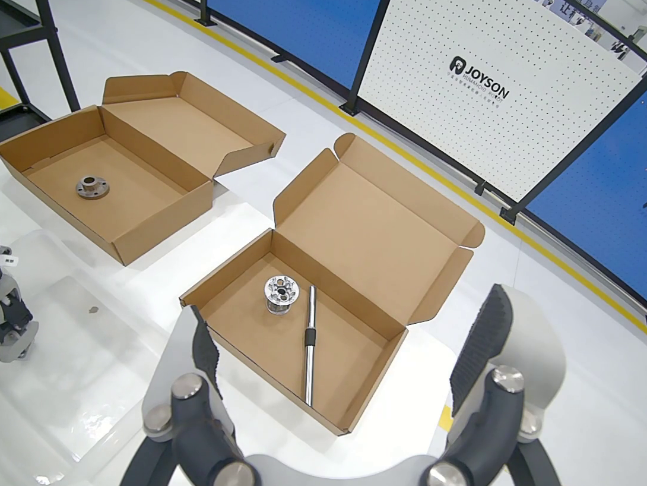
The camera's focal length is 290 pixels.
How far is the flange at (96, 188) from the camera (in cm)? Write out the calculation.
Actual size: about 5.6 cm
Edges: (76, 188), (109, 188)
Apparent size = 109 - 76 = 33 px
Distance = focal length * actual size / apparent size = 290 * 5.6 / 33 = 49.2 cm
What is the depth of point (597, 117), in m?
1.26
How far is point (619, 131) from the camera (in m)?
1.24
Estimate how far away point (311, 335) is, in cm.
49.0
